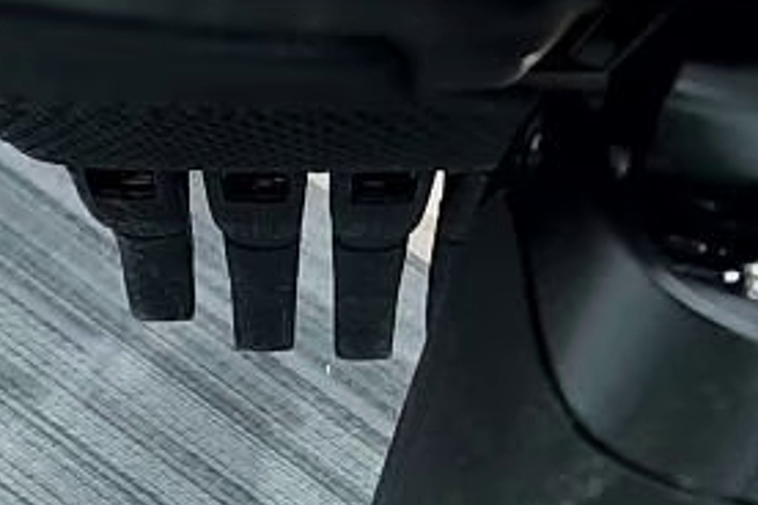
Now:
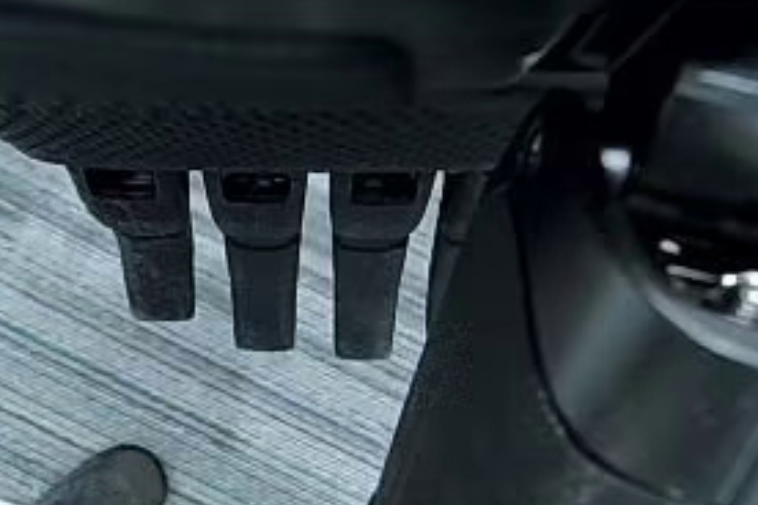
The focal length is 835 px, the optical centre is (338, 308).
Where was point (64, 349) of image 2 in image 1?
[112, 464]
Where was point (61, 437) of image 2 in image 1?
out of view
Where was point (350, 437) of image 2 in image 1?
out of view
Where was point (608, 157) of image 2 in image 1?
on the gripper
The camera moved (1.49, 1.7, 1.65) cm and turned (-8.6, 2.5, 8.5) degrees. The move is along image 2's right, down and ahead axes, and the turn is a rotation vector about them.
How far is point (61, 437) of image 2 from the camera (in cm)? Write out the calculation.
Same point in image 1: out of view, so can't triangulate
Estimated depth ≈ 56.5 cm
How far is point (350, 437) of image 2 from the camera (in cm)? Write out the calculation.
Same point in image 1: out of view, so can't triangulate
Estimated depth ≈ 59.4 cm
